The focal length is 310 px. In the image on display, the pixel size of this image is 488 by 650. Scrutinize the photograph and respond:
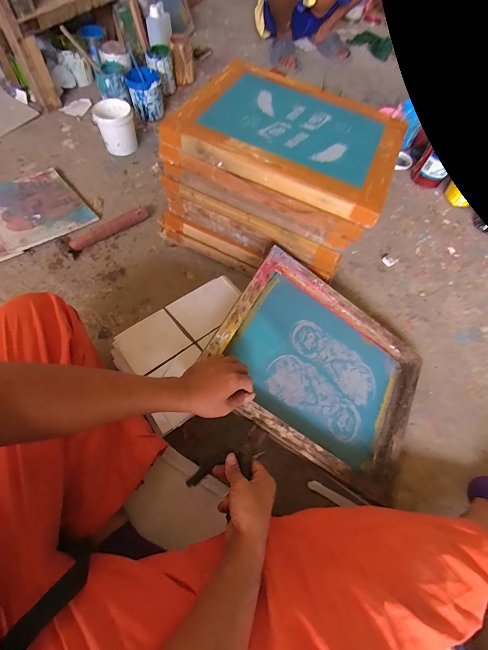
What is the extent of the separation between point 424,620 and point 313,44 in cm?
190.1

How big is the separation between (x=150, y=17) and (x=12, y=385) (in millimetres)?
1361

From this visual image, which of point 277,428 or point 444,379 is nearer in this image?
point 277,428

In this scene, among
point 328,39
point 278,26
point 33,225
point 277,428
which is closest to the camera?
point 277,428

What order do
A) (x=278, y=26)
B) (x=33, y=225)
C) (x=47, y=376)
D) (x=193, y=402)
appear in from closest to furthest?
(x=47, y=376)
(x=193, y=402)
(x=33, y=225)
(x=278, y=26)

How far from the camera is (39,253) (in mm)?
826

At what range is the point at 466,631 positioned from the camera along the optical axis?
414 millimetres

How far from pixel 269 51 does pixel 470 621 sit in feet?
6.157

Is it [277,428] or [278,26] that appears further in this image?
[278,26]

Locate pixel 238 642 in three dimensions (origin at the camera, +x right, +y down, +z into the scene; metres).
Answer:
(-0.006, 0.314, 0.301)

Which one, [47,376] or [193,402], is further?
[193,402]

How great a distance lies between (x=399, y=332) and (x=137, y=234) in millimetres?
771

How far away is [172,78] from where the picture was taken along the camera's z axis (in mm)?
1152

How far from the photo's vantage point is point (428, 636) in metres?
0.394

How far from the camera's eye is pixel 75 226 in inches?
33.95

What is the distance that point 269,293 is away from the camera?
0.673m

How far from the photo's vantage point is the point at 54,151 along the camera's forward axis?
99.5cm

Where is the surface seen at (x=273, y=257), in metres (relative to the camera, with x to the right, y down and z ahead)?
(0.064, -0.147, 0.661)

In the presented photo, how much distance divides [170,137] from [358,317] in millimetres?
552

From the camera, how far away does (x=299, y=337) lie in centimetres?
66.5

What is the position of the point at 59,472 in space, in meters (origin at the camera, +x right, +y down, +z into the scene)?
(-0.274, 0.220, 0.453)

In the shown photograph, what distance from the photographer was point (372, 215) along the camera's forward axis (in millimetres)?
575

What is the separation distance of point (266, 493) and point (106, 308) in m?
0.579
